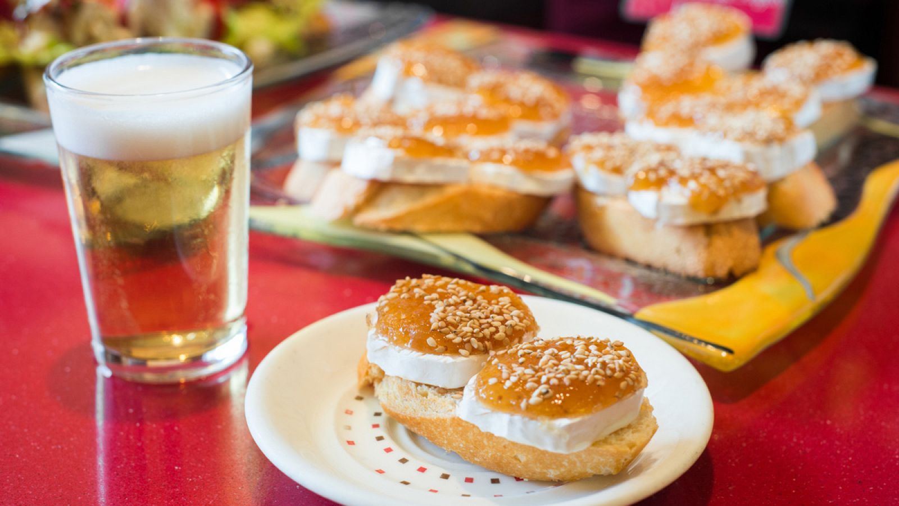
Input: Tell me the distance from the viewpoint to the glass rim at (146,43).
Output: 19.5 in
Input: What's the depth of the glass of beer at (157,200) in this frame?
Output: 18.3 in
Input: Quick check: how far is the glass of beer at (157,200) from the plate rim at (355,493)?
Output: 5.3 in
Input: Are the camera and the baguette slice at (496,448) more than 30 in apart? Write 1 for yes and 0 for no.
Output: 0
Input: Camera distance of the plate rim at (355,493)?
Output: 15.4 in
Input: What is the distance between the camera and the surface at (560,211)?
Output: 26.5 in
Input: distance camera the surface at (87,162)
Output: 18.0 in
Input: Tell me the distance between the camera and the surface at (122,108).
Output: 17.6 in
